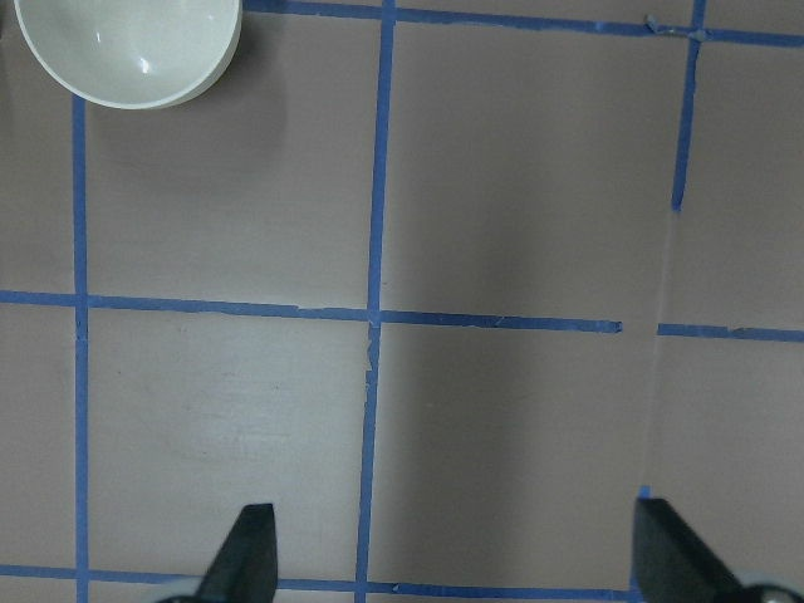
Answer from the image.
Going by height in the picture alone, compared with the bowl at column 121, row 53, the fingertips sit lower.
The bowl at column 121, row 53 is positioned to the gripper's left.
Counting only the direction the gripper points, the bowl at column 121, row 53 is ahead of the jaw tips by 31.4 cm.
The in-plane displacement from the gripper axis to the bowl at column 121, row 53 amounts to 23.5 cm left and 21.7 cm up.
